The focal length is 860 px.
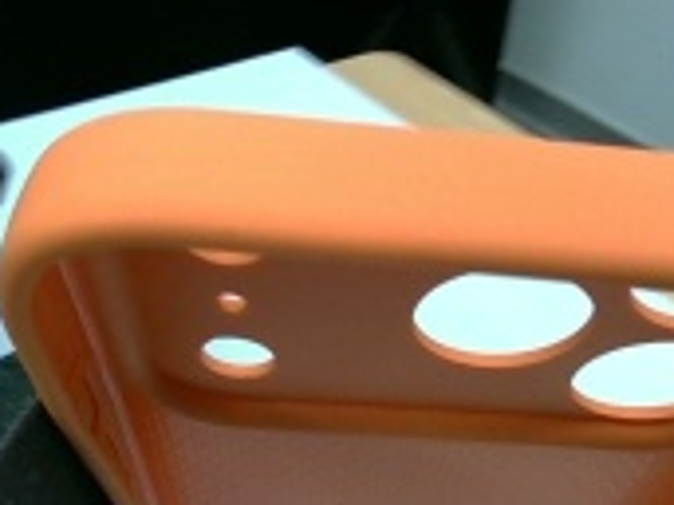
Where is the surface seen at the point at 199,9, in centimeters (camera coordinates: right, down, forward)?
(-20.9, -36.6, 134.5)

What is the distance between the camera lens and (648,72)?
5.378ft

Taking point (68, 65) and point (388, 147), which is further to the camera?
point (68, 65)

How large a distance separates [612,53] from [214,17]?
31.23 inches

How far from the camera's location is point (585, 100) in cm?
178.7

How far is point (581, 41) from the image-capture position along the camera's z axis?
5.722ft

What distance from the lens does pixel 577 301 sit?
48.1 centimetres

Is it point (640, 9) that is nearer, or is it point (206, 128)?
point (206, 128)

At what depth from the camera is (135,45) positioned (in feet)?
4.27

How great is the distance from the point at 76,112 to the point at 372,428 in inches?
23.92

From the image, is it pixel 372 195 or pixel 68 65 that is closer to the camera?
pixel 372 195

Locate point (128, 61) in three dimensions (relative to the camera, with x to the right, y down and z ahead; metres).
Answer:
(-0.308, -0.280, 1.303)

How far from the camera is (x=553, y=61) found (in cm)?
182.0

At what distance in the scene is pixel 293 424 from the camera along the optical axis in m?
0.08

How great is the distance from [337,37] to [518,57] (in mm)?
515

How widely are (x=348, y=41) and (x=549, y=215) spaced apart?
5.223ft

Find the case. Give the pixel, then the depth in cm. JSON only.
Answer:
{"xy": [490, 428], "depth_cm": 8.4}

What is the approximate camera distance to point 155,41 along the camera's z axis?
1.32 m
